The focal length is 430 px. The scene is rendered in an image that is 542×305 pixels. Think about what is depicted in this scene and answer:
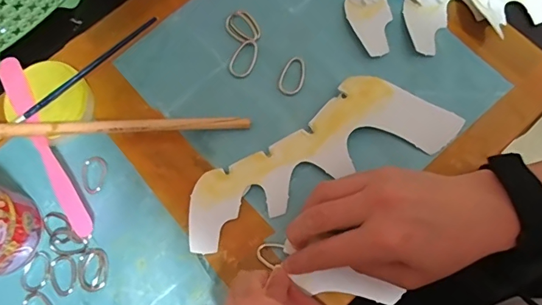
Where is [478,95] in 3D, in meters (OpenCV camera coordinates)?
(0.171, -0.047, 0.354)

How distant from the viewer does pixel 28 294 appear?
0.322m

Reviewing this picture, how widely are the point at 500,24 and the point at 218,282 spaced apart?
0.314m

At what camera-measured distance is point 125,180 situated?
0.346 meters

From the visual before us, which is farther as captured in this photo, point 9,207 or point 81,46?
point 81,46

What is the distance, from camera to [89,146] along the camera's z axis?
0.356 metres

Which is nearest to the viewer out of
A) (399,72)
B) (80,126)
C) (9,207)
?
(9,207)

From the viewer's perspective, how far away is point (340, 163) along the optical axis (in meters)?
0.335

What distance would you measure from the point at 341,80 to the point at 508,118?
13.9 centimetres

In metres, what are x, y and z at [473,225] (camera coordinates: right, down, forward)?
(0.128, 0.046, 0.271)

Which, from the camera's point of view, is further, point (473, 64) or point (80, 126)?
point (473, 64)

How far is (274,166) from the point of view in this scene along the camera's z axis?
0.337 meters

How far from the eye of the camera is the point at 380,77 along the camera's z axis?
0.357 m

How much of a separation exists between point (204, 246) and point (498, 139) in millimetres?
247

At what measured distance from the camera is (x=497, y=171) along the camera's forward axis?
0.297 m

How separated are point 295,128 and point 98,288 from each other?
19.5 centimetres

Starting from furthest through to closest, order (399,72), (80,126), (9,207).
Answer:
(399,72) → (80,126) → (9,207)

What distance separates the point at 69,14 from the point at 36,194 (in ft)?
0.535

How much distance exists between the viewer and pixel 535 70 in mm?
360

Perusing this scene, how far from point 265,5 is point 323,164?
0.156m

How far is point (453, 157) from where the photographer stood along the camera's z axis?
339mm

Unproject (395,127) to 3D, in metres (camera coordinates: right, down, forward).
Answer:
(0.099, -0.020, 0.342)

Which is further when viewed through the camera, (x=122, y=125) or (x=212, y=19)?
(x=212, y=19)
